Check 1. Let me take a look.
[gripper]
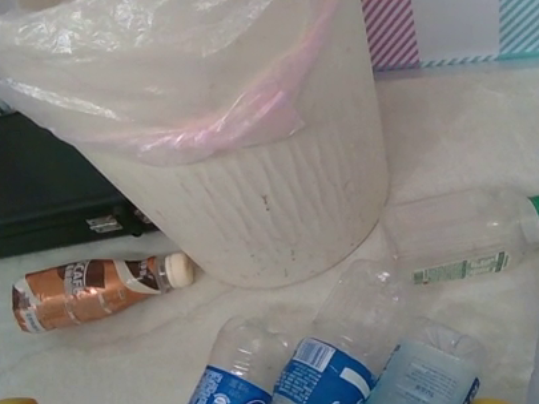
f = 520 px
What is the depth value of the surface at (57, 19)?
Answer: Seen from the camera, the surface at (57, 19) lies at a depth of 24.4 cm.
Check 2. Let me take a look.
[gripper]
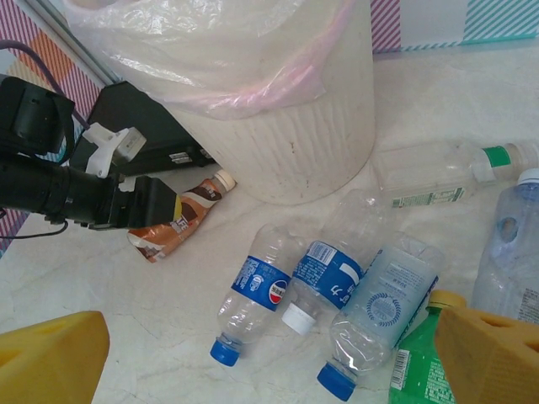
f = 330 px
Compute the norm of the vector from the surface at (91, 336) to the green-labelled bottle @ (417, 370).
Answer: The Euclidean distance from the surface at (91, 336) to the green-labelled bottle @ (417, 370) measures 25.9 cm.
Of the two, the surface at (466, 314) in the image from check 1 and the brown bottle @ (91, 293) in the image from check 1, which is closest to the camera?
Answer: Measured from the camera, the closer of the surface at (466, 314) in the image from check 1 and the brown bottle @ (91, 293) in the image from check 1 is the surface at (466, 314) in the image from check 1.
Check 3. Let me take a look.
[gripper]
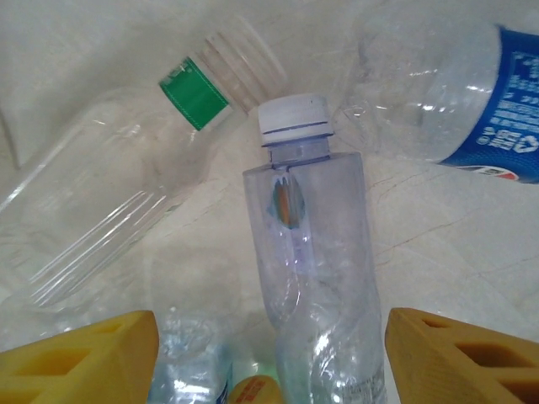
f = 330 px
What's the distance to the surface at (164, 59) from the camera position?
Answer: The surface at (164, 59) is at a depth of 18.3 cm.
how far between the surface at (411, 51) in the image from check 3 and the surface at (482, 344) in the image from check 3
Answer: Taking depth into account, the surface at (411, 51) in the image from check 3 and the surface at (482, 344) in the image from check 3 are 9.8 cm apart.
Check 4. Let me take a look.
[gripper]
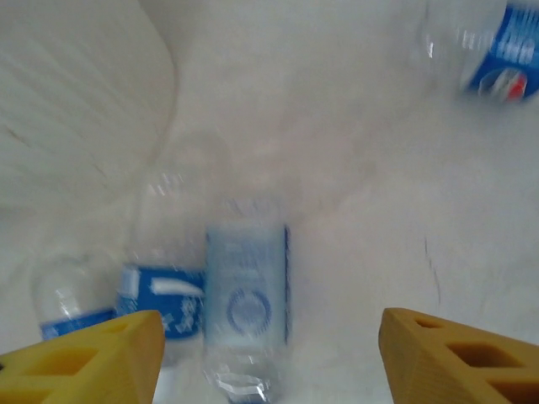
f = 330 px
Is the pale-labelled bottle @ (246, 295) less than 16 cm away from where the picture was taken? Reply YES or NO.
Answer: NO
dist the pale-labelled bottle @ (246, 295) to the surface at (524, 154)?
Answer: The surface at (524, 154) lies at a distance from the pale-labelled bottle @ (246, 295) of about 22.6 cm.
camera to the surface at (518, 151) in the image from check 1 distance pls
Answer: The depth of the surface at (518, 151) in the image from check 1 is 47.4 cm.
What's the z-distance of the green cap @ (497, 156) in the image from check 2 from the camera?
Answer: Seen from the camera, the green cap @ (497, 156) in the image from check 2 lies at a depth of 33.7 cm.
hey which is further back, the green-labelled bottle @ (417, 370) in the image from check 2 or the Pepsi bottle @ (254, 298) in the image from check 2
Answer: Looking at the green-labelled bottle @ (417, 370) in the image from check 2 and the Pepsi bottle @ (254, 298) in the image from check 2, the one further back is the Pepsi bottle.
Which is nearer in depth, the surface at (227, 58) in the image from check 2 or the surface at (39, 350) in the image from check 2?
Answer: Depth-wise, of the surface at (227, 58) in the image from check 2 and the surface at (39, 350) in the image from check 2, the nearer is the surface at (39, 350) in the image from check 2.
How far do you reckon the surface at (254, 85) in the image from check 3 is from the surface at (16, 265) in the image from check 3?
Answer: The distance of the surface at (254, 85) in the image from check 3 from the surface at (16, 265) in the image from check 3 is about 14.2 cm.
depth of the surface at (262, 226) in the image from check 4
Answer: The depth of the surface at (262, 226) in the image from check 4 is 21.6 cm.
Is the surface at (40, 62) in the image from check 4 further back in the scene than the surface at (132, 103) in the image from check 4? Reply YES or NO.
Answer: NO
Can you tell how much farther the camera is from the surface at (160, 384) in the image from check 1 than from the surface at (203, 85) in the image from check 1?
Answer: Measured from the camera, the surface at (160, 384) in the image from check 1 sits behind the surface at (203, 85) in the image from check 1 by 17.6 cm.
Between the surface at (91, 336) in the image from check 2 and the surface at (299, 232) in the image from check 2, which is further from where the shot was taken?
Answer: Seen from the camera, of the surface at (299, 232) in the image from check 2 and the surface at (91, 336) in the image from check 2 the further one is the surface at (299, 232) in the image from check 2.
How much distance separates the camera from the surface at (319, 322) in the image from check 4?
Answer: Relative to the camera, the surface at (319, 322) in the image from check 4 sits at a depth of 24.9 cm.
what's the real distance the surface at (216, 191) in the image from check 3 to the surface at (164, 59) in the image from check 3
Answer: The segment joining the surface at (216, 191) in the image from check 3 and the surface at (164, 59) in the image from check 3 has a length of 7.9 cm.
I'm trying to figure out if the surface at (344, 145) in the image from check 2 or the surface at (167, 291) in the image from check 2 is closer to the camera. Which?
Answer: In the depth comparison of the surface at (344, 145) in the image from check 2 and the surface at (167, 291) in the image from check 2, the closer one is the surface at (344, 145) in the image from check 2.
